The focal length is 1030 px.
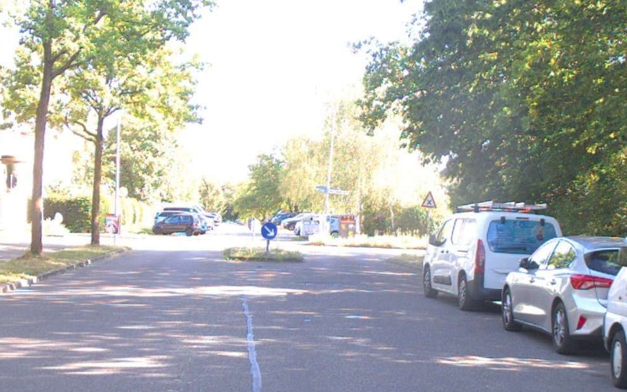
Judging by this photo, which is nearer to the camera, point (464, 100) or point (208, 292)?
point (208, 292)

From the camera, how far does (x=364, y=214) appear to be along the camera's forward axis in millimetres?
73902

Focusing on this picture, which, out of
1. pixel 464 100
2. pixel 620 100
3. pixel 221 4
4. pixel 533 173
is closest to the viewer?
pixel 620 100

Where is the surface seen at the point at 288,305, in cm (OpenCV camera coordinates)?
(-44, 185, 1835)

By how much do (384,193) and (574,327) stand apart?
55.9 meters

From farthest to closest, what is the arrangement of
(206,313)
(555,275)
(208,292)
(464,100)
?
(464,100) > (208,292) > (206,313) > (555,275)

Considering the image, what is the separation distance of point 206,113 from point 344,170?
3211 centimetres

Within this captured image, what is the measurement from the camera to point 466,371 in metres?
11.0

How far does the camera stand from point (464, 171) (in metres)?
30.9

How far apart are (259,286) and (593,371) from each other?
12.4 metres

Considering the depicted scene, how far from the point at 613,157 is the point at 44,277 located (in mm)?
13577

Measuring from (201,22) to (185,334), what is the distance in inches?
794

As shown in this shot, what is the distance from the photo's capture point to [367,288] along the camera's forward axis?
78.4ft

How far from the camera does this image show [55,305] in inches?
717

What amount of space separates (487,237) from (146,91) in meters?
24.2

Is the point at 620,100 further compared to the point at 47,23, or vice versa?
the point at 47,23

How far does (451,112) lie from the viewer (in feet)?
95.2

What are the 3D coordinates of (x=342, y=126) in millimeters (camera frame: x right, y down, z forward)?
(2072, -4694, 73720)

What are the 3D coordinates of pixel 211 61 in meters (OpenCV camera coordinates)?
(-4.25, -5.36, 43.13)

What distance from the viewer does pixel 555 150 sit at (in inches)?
931

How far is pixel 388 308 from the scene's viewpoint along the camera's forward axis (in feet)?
60.6

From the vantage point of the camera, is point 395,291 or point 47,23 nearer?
point 395,291

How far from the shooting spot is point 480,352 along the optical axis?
41.2 feet
